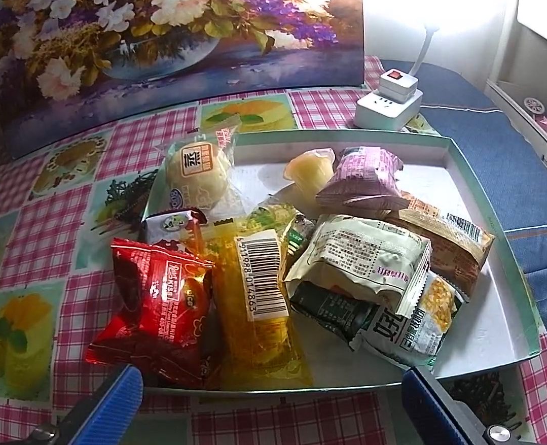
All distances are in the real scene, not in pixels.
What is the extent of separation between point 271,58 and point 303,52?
1.76 inches

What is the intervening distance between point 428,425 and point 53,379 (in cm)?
26.2

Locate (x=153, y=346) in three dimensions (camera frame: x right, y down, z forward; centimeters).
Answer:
(-6.6, 6.5, 15.1)

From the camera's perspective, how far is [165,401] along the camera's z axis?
0.175 m

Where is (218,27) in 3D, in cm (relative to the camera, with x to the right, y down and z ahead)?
(-7.1, -26.7, 35.8)

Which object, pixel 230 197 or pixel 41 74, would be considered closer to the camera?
pixel 230 197

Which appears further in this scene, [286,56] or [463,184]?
[286,56]

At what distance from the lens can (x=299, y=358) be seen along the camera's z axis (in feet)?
0.550

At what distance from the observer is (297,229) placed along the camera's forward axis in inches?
8.87

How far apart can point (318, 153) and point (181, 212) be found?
117mm

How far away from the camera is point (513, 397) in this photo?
154mm

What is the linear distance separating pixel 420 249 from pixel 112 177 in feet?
1.054

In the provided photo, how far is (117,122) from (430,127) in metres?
0.437

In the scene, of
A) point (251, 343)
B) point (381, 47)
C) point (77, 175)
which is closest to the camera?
point (251, 343)

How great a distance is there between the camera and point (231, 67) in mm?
394

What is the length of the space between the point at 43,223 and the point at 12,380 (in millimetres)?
184

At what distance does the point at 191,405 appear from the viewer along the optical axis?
0.568 ft

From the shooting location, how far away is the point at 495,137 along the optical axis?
0.350 m

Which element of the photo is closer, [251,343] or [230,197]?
[251,343]

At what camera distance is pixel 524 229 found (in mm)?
250

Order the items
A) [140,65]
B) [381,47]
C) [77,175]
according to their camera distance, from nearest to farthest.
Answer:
[77,175] → [140,65] → [381,47]

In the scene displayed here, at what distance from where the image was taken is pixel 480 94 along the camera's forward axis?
43.3 cm

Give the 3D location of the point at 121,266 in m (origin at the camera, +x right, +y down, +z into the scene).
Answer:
(-0.093, 0.024, 0.174)
